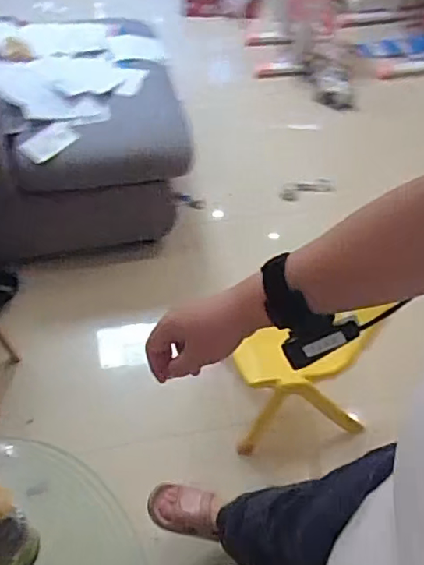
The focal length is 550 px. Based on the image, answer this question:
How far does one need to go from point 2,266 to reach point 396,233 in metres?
1.51

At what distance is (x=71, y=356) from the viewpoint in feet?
5.27

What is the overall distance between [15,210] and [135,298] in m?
0.46

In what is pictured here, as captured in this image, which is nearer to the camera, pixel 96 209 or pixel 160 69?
pixel 96 209

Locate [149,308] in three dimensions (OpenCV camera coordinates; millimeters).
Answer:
(-213, 92, 1863)

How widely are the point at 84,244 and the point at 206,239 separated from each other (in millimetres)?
420

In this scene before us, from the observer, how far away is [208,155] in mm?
2298

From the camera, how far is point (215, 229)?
1.95 m

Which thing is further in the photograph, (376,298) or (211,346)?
(211,346)

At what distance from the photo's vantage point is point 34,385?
1474 millimetres

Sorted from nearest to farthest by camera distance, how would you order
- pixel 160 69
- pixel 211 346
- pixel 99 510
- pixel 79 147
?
pixel 211 346 < pixel 99 510 < pixel 79 147 < pixel 160 69

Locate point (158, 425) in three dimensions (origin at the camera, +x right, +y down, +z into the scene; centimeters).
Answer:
(-14.0, 37.8, 141.4)

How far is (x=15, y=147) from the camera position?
151.5 centimetres

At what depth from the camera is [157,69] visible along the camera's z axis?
1967 millimetres

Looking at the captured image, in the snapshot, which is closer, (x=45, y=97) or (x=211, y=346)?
(x=211, y=346)

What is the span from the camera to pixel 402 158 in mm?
2433

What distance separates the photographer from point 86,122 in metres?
1.64

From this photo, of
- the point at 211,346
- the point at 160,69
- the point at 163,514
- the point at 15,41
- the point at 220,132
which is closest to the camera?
the point at 211,346

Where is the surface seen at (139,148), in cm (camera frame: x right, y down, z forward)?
(-22.3, -39.6, 172.9)

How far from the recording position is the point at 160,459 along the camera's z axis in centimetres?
136.7

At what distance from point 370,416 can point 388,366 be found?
13.7 centimetres

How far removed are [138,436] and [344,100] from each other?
1857 millimetres

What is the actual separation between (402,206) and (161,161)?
4.589ft
